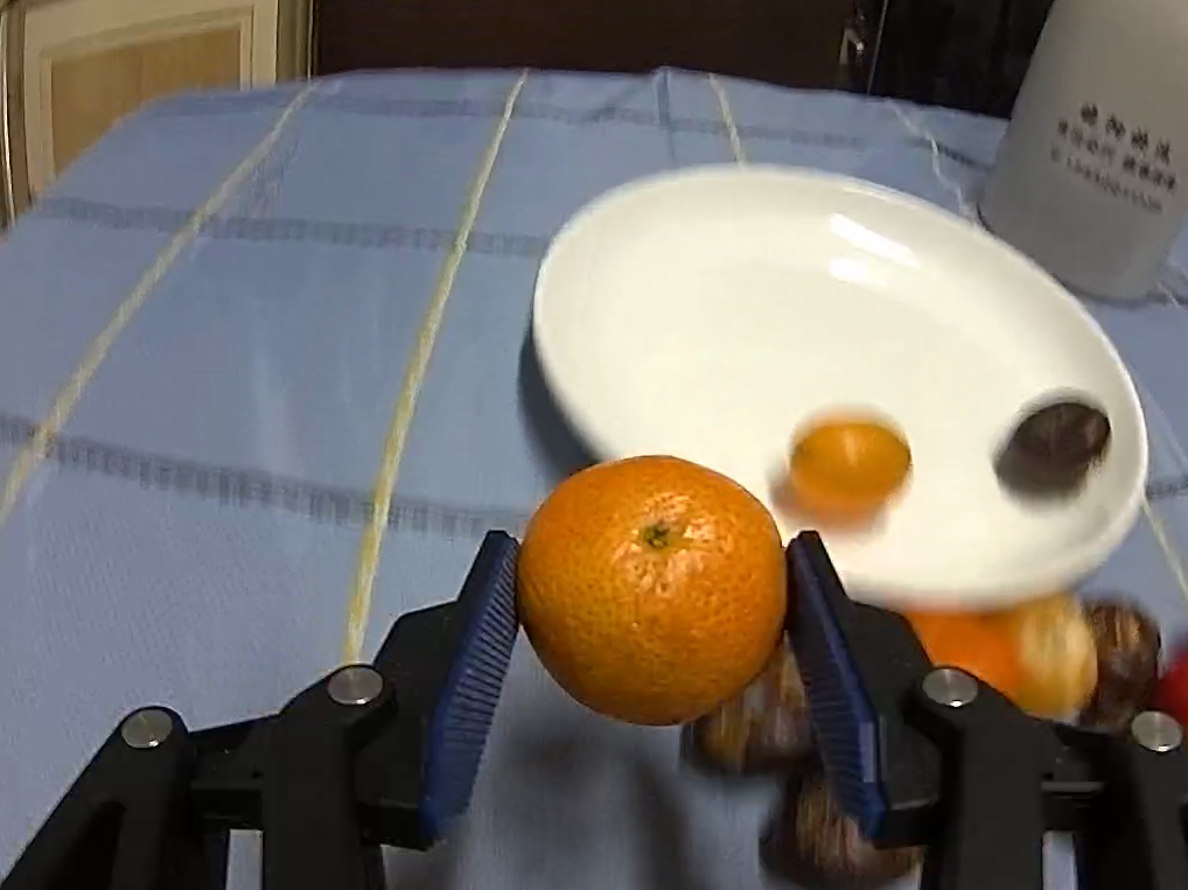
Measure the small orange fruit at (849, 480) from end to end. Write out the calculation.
Actual size ≈ 3.2 cm
Edge pixels: (849, 417), (849, 520)
Apparent size = 520 − 417 = 103 px
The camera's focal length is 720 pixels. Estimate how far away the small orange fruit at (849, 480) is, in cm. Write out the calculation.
Distance from the camera = focal length × actual size / apparent size = 720 × 3.2 / 103 = 22.4 cm
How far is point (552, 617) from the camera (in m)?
0.101
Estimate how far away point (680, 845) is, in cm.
15.6
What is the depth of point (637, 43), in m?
1.034
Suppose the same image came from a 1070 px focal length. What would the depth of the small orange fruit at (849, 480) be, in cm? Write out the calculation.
Distance from the camera = focal length × actual size / apparent size = 1070 × 3.2 / 103 = 33.2 cm
